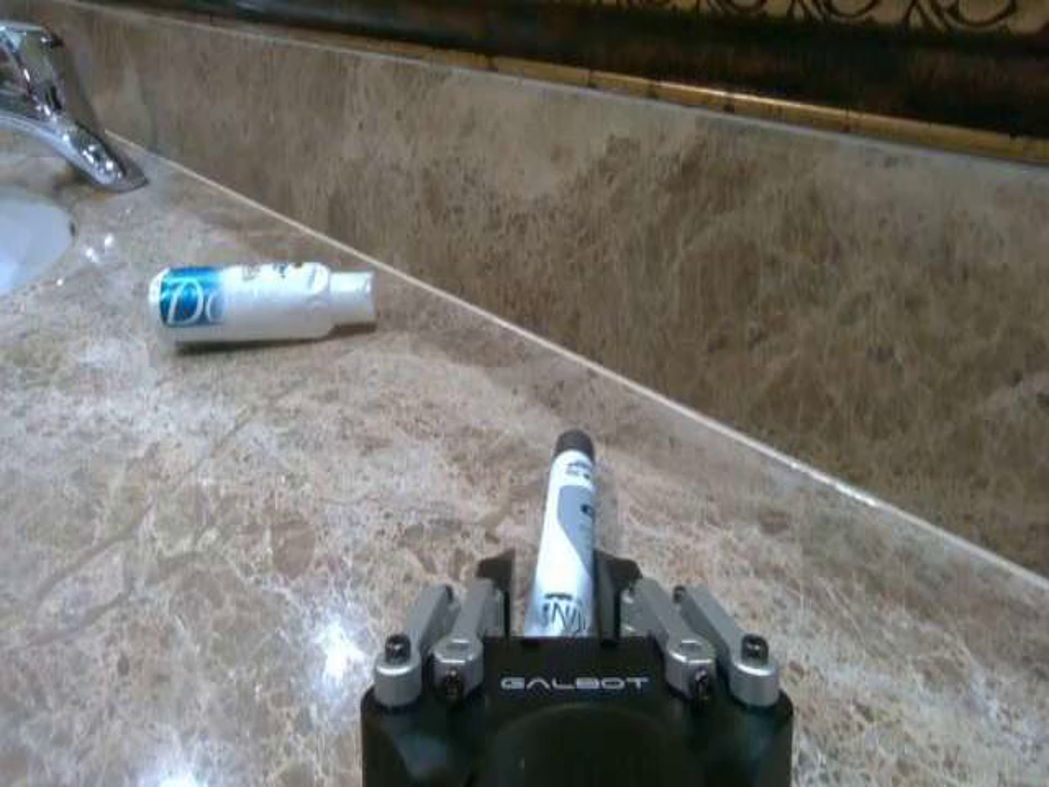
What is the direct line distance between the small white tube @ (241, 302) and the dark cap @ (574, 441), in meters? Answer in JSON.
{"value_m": 0.237}
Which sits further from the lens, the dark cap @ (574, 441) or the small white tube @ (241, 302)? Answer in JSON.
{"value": "small white tube"}
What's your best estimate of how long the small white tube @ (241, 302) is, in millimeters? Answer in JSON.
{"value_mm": 138}
